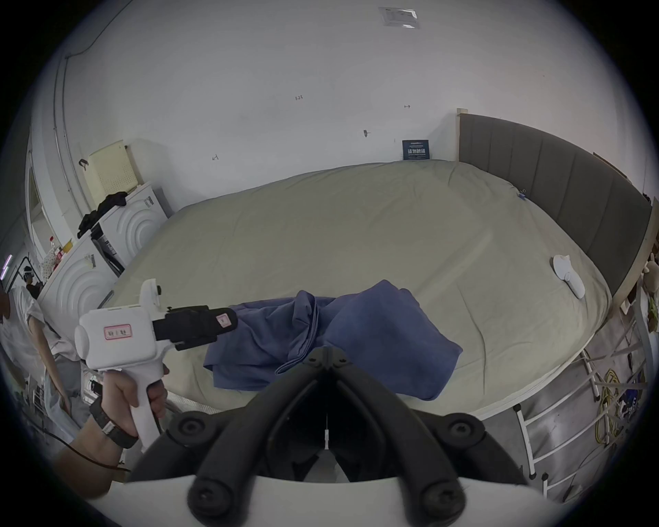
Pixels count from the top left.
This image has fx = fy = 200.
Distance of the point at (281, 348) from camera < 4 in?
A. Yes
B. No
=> B
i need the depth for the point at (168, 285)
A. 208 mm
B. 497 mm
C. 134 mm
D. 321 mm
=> B
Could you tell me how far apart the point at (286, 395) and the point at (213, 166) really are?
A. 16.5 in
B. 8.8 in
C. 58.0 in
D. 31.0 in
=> C
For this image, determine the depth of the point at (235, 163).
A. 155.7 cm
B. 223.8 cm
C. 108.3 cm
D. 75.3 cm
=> C
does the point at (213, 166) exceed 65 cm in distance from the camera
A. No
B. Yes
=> B
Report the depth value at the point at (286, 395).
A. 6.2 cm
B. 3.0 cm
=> A
